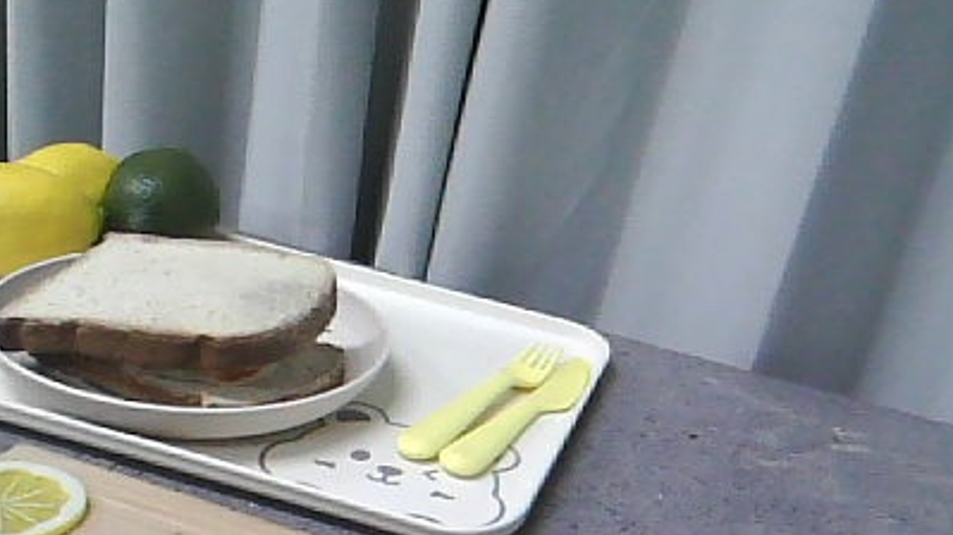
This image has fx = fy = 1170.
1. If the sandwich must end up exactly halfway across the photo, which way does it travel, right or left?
Right.
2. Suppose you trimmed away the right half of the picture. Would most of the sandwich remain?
Yes.
